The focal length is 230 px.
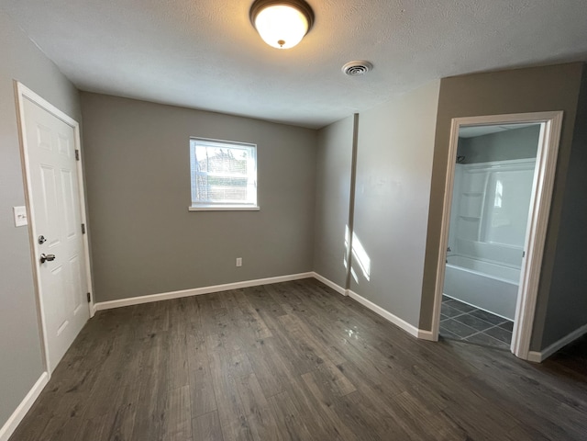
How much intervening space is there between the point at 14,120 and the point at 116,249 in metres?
1.65

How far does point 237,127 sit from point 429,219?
8.67 feet

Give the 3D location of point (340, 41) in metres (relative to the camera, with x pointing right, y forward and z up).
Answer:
(0.32, 1.59, 1.22)

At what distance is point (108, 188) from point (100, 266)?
904 mm

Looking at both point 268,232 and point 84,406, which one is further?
point 268,232

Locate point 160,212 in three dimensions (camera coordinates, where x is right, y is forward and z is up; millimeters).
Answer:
(-1665, 2900, 97)

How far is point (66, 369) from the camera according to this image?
1.81 metres

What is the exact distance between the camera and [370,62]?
6.06 feet

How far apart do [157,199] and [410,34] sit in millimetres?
2947

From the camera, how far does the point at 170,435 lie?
4.37 feet

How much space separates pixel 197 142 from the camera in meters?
3.06

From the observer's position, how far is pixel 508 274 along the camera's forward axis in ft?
11.8

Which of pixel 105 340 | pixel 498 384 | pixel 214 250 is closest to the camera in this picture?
pixel 498 384

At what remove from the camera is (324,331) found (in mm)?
2439

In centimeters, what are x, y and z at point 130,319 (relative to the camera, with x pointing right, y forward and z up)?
(-179, 255, -108)

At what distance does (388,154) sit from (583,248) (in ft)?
6.35

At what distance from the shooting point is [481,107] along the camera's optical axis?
1.98 meters

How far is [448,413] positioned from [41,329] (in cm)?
283

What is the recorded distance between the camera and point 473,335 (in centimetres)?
240

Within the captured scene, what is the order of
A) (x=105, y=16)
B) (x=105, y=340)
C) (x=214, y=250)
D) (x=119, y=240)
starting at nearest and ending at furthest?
1. (x=105, y=16)
2. (x=105, y=340)
3. (x=119, y=240)
4. (x=214, y=250)

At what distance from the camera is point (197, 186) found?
123 inches

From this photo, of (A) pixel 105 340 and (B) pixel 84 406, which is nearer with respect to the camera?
(B) pixel 84 406
